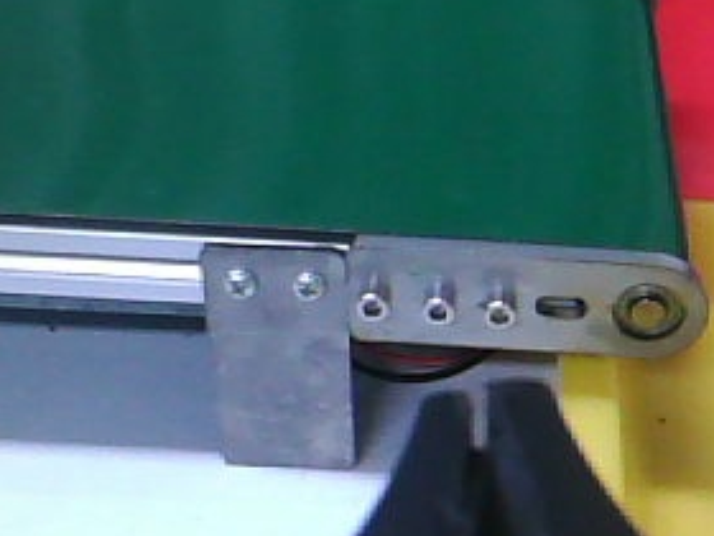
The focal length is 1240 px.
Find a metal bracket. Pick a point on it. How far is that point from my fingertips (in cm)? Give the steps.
Where the fingertips would meet: pixel (498, 486), depth ≈ 11.7 cm
Metal bracket: pixel (274, 299), depth ≈ 29.1 cm
Forward = object depth − fingertip depth = 29.1 − 11.7 = 17.4 cm
Right of the fingertips ≈ -5.1 cm
Down from the fingertips ≈ 0.4 cm
Straight-line distance = √(forward² + right² + down²) = √(17.4² + (-5.1)² + 0.4²) = 18.1 cm
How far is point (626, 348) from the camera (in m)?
0.288
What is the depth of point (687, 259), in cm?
28.4
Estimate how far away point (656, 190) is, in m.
0.303
